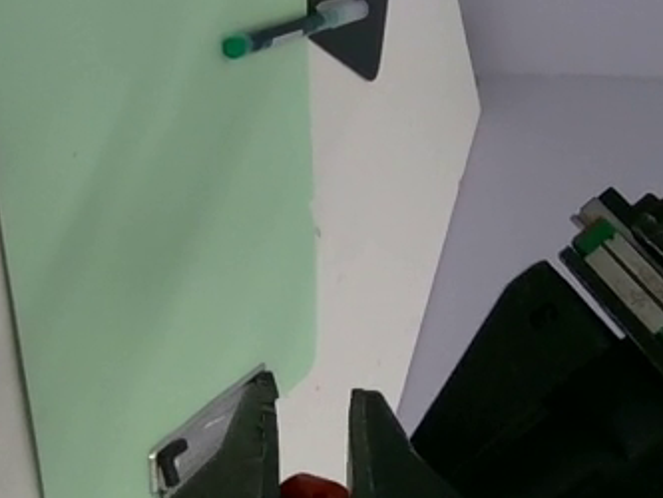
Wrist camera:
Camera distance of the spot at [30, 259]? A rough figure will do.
~10 inches
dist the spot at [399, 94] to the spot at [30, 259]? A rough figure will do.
~14 inches
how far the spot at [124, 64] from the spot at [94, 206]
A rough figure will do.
~2 inches
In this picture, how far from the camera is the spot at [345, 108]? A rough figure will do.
~19 inches
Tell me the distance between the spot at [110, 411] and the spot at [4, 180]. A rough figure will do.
~4 inches
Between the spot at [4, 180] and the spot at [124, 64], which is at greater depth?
The spot at [124, 64]
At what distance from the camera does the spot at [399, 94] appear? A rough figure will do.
~22 inches
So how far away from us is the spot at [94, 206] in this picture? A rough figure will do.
~11 inches
